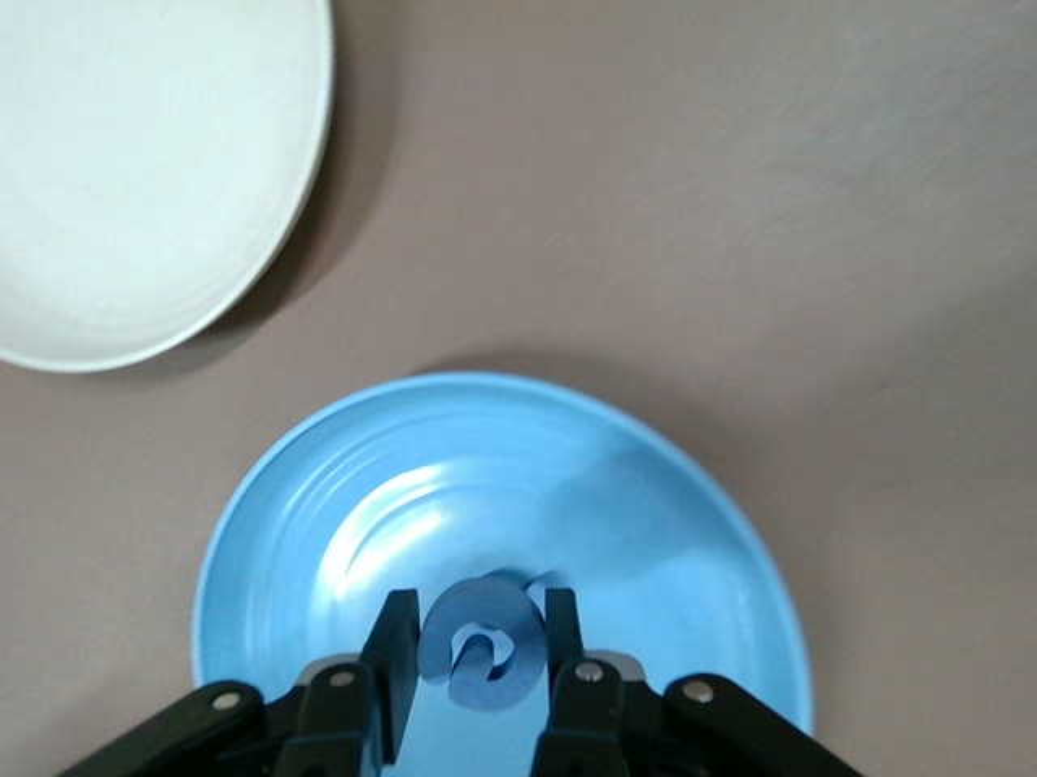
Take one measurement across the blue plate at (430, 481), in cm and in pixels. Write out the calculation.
Physical span: about 17.4 cm
Edges: (219, 526), (769, 559)
Apparent span = sqrt((769 - 219)^2 + (559 - 526)^2) = 551 px
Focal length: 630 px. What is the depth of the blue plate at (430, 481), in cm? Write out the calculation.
Depth = focal length * physical span / apparent span = 630 * 17.4 / 551 = 19.9 cm
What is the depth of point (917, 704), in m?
0.19
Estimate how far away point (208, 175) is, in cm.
22.3
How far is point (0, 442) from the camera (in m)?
0.25
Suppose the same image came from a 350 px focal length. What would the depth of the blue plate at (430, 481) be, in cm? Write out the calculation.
Depth = focal length * physical span / apparent span = 350 * 17.4 / 551 = 11.1 cm
